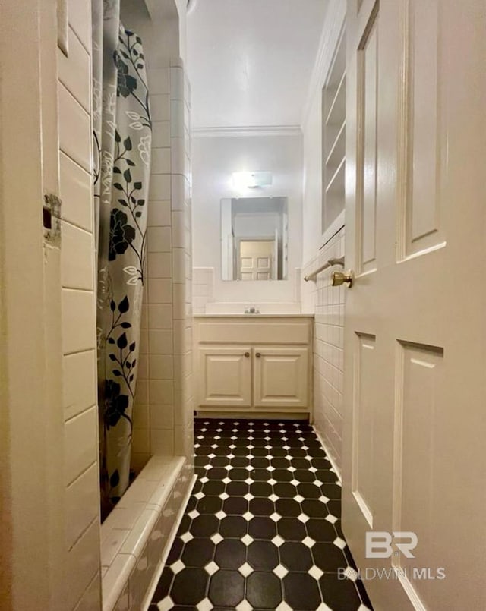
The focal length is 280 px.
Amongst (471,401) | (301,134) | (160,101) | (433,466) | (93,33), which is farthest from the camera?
(301,134)

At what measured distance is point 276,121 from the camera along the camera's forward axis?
2307 mm

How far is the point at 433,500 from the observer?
1.61ft

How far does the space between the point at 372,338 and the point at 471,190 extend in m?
0.46

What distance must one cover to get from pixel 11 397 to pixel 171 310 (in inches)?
34.5

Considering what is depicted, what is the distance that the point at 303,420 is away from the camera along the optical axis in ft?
6.60

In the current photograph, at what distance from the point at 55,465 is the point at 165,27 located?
5.19ft

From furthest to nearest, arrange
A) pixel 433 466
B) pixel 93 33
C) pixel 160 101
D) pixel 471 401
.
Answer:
1. pixel 160 101
2. pixel 93 33
3. pixel 433 466
4. pixel 471 401

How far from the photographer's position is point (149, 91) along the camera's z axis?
1186 millimetres

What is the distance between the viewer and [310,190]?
2.11 meters

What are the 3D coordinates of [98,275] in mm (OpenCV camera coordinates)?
(-522, -110, 1020)

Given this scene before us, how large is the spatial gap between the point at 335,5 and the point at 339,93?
0.35 metres

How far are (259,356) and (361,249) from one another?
126 cm

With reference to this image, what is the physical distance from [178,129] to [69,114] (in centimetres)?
83

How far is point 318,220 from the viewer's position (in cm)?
189

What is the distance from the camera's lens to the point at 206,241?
2.47m

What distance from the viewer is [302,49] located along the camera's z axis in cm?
163

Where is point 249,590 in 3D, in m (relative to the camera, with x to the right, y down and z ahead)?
(0.02, 0.82, 0.81)

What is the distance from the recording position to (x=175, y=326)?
1201mm

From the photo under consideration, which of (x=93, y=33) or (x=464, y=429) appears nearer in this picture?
(x=464, y=429)

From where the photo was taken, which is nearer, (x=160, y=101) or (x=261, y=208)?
(x=160, y=101)

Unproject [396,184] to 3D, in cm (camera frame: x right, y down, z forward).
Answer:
(34, -27, 62)

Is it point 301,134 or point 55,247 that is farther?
point 301,134
